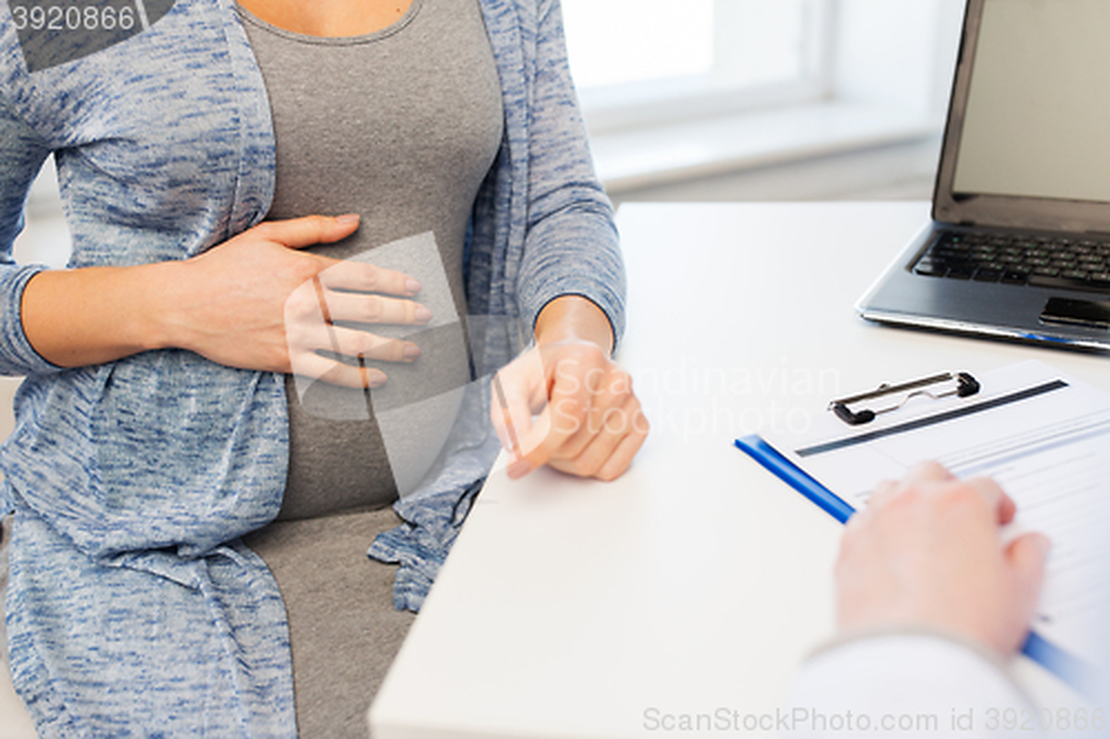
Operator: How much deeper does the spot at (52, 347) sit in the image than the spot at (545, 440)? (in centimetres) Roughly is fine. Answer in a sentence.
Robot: My estimate is 14 centimeters.
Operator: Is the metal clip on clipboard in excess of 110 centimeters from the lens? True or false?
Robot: False.
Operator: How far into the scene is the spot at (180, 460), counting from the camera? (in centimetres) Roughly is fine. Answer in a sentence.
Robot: It's about 93 centimeters away.
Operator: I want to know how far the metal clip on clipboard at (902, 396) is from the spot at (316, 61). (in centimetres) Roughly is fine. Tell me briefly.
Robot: Close to 52 centimeters.
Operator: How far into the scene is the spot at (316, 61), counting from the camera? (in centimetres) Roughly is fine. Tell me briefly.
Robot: Somewhere near 92 centimeters.
